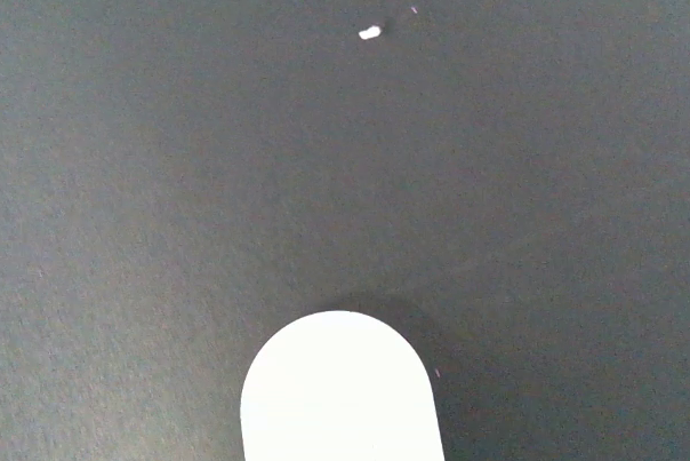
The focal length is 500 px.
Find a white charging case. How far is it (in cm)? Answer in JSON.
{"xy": [341, 432], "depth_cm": 9.2}
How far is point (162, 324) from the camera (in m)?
0.118
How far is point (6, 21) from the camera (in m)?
0.134
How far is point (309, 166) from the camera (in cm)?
12.6
